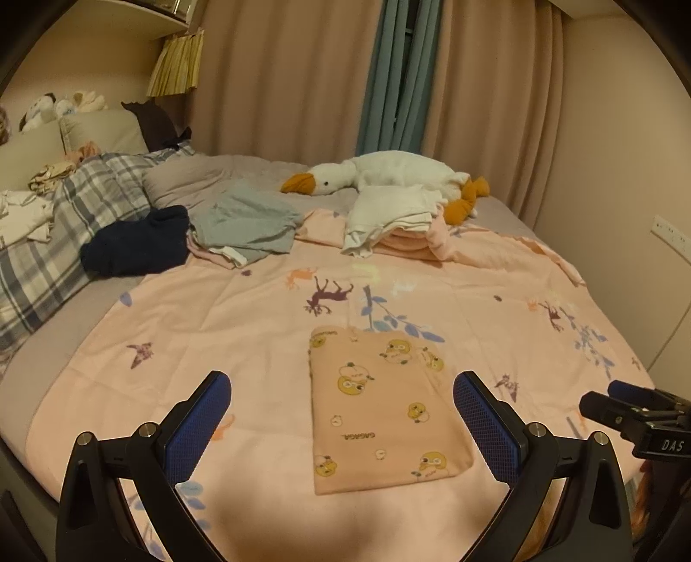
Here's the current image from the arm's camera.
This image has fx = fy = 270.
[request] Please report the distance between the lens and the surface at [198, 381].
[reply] 30.3cm
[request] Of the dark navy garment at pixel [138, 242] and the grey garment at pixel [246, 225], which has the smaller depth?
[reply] the dark navy garment
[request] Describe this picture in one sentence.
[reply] A gripper is held over a bed with a peach patterned cover, where some clothes, a folded piece of printed cloth and a big stuffed bird are lying in front of drawn curtains.
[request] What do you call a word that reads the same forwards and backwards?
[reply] A palindrome
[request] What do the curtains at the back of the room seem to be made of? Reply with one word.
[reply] Fabric
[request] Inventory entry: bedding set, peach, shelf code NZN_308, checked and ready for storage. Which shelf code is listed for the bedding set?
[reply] NZN_308
